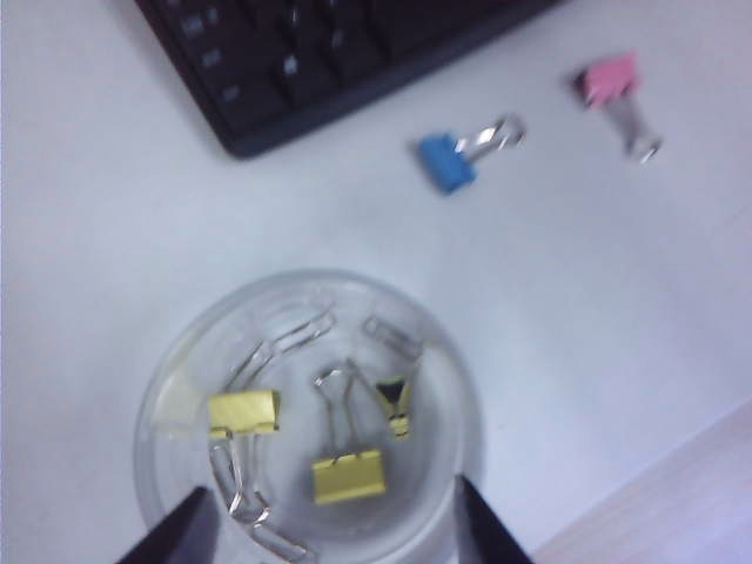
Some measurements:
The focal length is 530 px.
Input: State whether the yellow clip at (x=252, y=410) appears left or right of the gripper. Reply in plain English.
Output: To center on the yellow clip at (x=252, y=410), the arm must translate left.
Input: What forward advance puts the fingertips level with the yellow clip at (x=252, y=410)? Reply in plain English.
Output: Projected onto the approach axis, the distance from the fingertips to the yellow clip at (x=252, y=410) comes to 89 millimeters.
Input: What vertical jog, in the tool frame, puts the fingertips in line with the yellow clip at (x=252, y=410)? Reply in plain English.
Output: For the arm to point straight at the yellow clip at (x=252, y=410), its up/down shift in the tool frame is 62 millimeters down.
